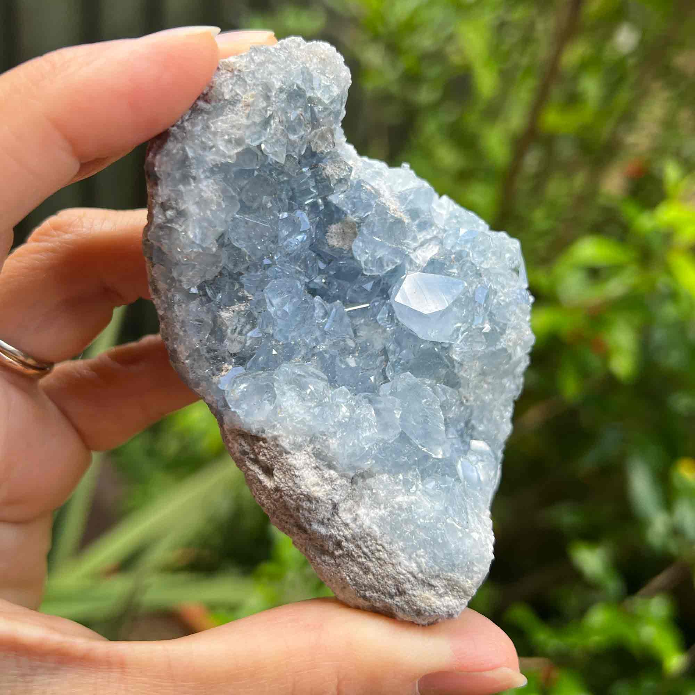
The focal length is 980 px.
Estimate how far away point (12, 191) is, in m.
0.123
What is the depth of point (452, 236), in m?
0.146
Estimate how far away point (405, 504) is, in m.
0.135
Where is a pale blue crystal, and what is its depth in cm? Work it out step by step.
Location: (341, 317)
Edge pixels: (216, 75), (474, 588)
Apparent size = sqrt((474 - 216)^2 + (588 - 75)^2) = 574 px
Actual size: about 8.0 cm
Depth = focal length * actual size / apparent size = 980 * 8.0 / 574 = 13.7 cm
